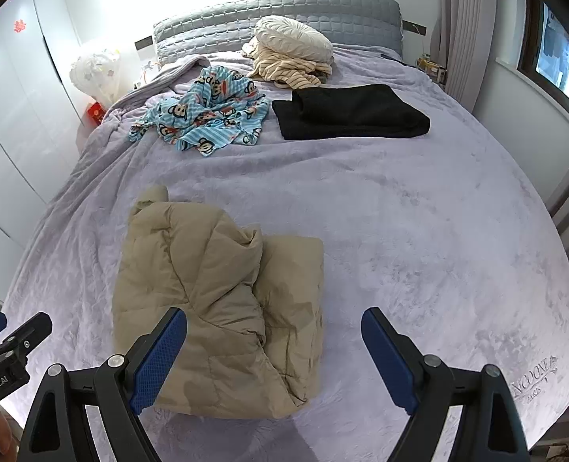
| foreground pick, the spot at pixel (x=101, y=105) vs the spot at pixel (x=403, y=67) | the spot at pixel (x=403, y=67) |
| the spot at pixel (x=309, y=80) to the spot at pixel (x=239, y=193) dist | 66.5 cm |
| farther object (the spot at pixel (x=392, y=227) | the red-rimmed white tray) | not in view |
